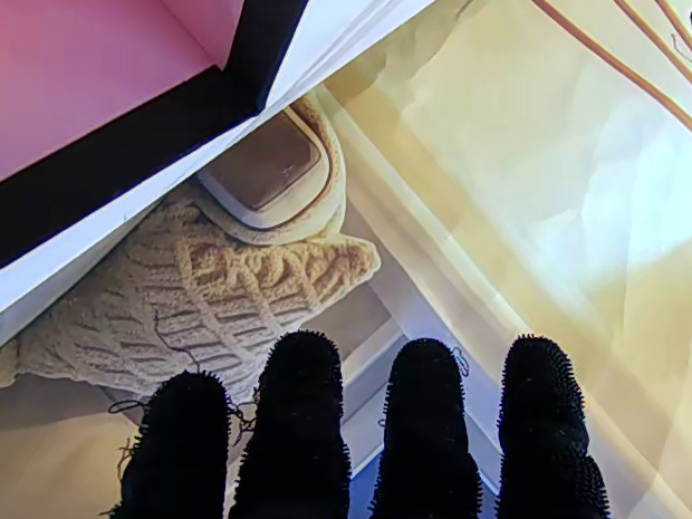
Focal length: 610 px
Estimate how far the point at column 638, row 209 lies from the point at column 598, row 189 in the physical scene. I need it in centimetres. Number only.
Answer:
4.7
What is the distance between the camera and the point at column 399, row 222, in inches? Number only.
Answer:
21.6
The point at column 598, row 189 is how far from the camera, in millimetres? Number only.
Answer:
583
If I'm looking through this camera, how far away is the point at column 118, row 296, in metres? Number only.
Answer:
0.511
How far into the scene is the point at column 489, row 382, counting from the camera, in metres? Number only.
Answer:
0.525
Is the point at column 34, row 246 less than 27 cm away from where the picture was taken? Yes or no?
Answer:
yes
